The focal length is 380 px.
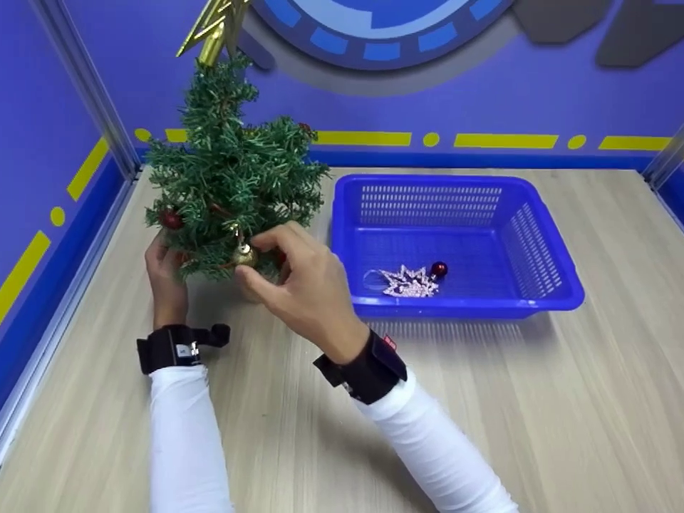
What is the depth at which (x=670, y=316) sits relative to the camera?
0.64m

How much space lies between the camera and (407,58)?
703mm

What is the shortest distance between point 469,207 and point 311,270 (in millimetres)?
449

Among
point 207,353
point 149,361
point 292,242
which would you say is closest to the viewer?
point 292,242

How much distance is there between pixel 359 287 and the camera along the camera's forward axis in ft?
2.12

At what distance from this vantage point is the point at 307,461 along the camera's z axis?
0.49m

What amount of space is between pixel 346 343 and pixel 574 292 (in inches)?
14.05

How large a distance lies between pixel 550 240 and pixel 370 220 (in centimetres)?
29.7

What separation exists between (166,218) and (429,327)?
16.52 inches

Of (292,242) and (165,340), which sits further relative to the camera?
(165,340)

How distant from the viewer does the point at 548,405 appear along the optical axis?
545 mm

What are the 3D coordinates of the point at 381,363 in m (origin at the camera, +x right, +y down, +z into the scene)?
(0.039, 0.105, 0.376)

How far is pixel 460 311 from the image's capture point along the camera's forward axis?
0.62m

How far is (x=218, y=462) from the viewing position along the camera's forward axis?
0.44m

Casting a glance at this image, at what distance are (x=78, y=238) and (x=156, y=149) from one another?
417mm

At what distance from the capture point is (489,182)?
2.243ft

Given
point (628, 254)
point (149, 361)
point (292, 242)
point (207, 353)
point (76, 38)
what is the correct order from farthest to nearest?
point (628, 254)
point (76, 38)
point (207, 353)
point (149, 361)
point (292, 242)

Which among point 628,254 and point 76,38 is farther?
point 628,254

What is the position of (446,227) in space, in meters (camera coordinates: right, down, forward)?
(0.201, -0.057, 0.735)

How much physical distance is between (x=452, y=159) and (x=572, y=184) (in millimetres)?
261

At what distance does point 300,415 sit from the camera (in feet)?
1.72

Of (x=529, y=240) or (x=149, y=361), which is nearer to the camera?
(x=149, y=361)

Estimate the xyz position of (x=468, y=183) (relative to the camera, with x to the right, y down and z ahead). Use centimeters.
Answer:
(22.6, -13.2, 68.5)
